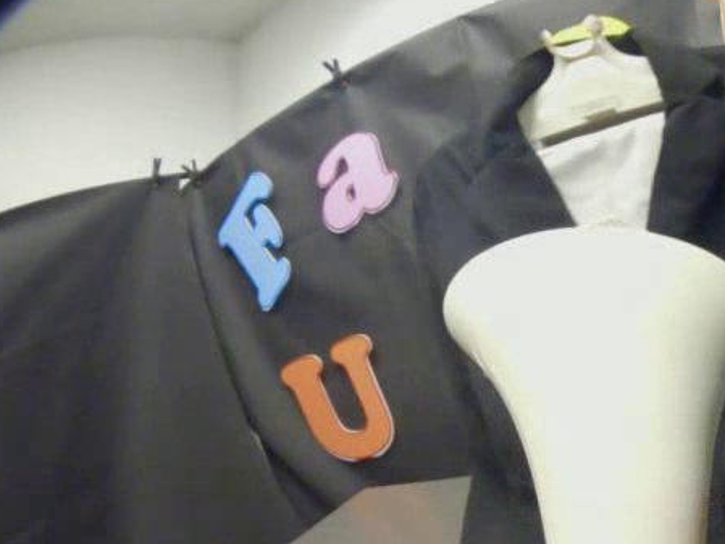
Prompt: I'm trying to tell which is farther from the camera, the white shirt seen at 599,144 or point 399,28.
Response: Point 399,28

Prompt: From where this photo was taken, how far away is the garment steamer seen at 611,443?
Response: 3.9 inches

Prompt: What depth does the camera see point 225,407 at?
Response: 51.7 inches

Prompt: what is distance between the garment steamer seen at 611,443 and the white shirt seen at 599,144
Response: 14.6 inches

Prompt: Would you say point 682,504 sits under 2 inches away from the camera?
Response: Nope

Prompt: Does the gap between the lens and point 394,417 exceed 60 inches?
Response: Nope

